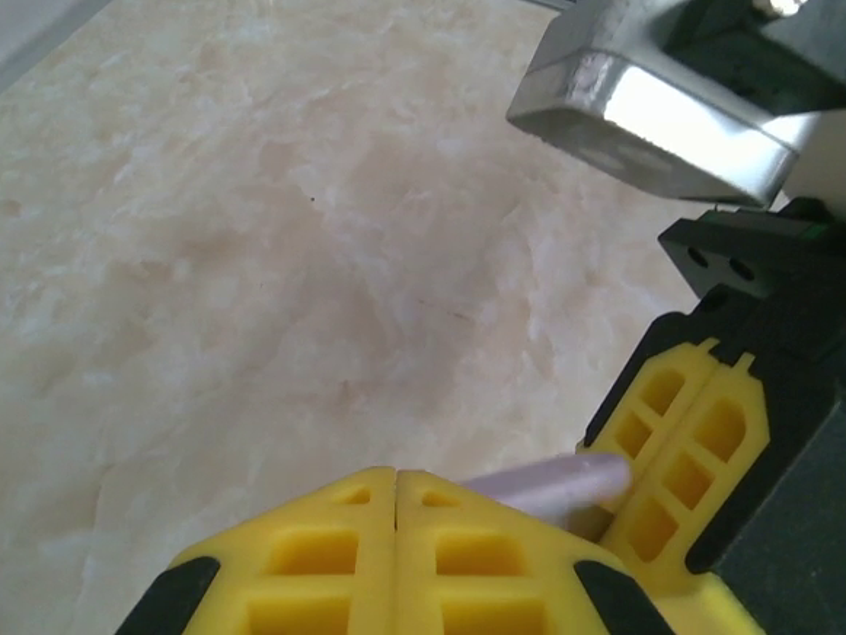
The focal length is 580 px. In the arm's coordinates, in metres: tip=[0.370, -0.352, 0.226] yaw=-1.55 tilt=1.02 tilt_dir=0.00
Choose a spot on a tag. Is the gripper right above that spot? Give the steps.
Tag: at (548, 487)
Spot straight below the gripper: (380, 596)
Gap right in the picture ≈ 0.030 m
Gap up in the picture ≈ 0.006 m
Picture right, in the arm's axes = (cos(yaw), sin(yaw)) = (cos(-1.55), sin(-1.55)) = (0.021, -1.000)
Picture up, in the arm's axes = (-sin(yaw), cos(yaw)) = (1.000, 0.021)
Move = gap right * picture right + gap up * picture up = 0.030 * (0.021, -1.000) + 0.006 * (1.000, 0.021) = (0.007, -0.030) m
New position = tip + move = (0.370, -0.352) + (0.007, -0.030) = (0.377, -0.382) m
Distance to move = sqrt(0.007^2 + (-0.030)^2) = 0.031 m
Lined up (within 0.02 m)? 0.031 >= 0.02, so no
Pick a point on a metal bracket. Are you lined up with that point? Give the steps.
Metal bracket: at (650, 96)
Spot straight below the gripper: (380, 596)
Gap right in the picture ≈ 0.037 m
Gap up in the picture ≈ 0.052 m
Picture right, in the arm's axes = (cos(yaw), sin(yaw)) = (cos(-1.55), sin(-1.55)) = (0.021, -1.000)
Picture up, in the arm's axes = (-sin(yaw), cos(yaw)) = (1.000, 0.021)
Move = gap right * picture right + gap up * picture up = 0.037 * (0.021, -1.000) + 0.052 * (1.000, 0.021) = (0.053, -0.036) m
New position = tip + move = (0.370, -0.352) + (0.053, -0.036) = (0.423, -0.388) m
Distance to move = sqrt(0.053^2 + (-0.036)^2) = 0.064 m
Lined up (within 0.02 m)? 0.064 >= 0.02, so no
